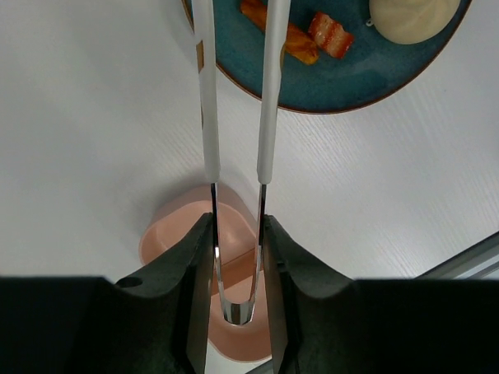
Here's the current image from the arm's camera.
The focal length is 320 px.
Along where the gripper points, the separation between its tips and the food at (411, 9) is 14 cm.
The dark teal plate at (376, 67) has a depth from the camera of 25 cm.
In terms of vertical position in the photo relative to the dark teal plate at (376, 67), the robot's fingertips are further down.
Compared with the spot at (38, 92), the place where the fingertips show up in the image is lower.
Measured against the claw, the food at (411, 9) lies right.
